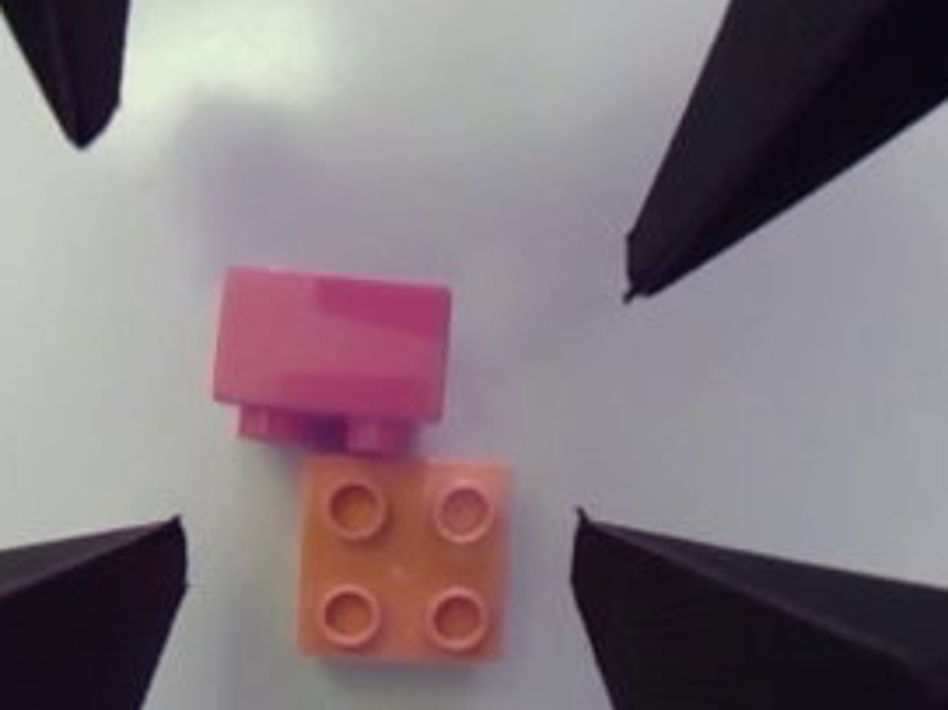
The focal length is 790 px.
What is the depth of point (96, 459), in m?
0.134
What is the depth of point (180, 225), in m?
0.141
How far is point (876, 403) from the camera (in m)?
0.141
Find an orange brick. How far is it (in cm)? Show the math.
Pixel: (404, 519)
Endpoints: (303, 555), (506, 563)
Span in pixels = √((506 - 303)² + (563 - 555)²) = 203 px
Physical span ≈ 3.0 cm
Depth = focal length × physical span / span in pixels = 790 × 3.0 / 203 = 11.7 cm
